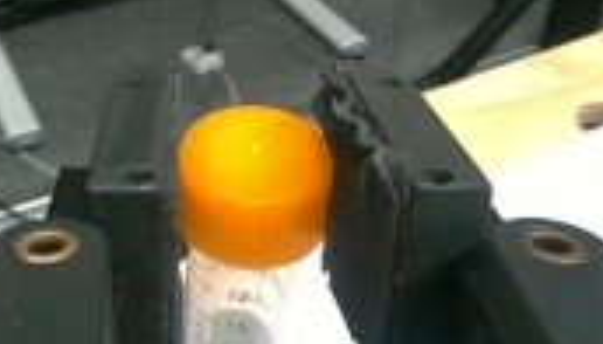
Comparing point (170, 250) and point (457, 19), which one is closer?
point (170, 250)

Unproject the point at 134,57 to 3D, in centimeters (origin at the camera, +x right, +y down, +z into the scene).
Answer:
(-36.7, -25.0, 163.0)

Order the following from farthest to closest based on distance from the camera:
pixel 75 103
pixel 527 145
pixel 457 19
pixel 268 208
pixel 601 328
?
pixel 457 19
pixel 75 103
pixel 527 145
pixel 268 208
pixel 601 328

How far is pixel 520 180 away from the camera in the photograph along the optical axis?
43.9 cm

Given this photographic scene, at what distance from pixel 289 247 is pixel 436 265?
0.022m

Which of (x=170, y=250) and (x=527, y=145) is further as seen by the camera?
(x=527, y=145)

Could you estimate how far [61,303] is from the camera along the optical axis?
0.202ft

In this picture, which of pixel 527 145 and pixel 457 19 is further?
pixel 457 19

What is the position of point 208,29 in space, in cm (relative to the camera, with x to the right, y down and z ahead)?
(-21.8, -33.0, 174.3)

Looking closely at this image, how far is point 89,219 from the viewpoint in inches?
2.95

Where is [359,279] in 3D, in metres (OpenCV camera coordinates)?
(0.006, 0.012, 0.089)

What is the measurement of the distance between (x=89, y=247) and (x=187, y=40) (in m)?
1.679

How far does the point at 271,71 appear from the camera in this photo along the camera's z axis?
5.303ft

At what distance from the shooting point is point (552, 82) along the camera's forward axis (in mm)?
554

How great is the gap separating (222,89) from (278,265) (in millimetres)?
1464

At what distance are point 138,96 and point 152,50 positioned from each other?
1621 millimetres

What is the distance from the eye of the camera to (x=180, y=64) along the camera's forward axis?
5.279ft

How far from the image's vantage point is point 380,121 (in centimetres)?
8.9

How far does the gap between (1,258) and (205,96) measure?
1.475m

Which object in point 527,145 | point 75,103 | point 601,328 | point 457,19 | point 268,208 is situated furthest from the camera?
point 457,19

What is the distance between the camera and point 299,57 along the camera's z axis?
166.3cm

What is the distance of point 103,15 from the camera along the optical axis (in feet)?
5.803
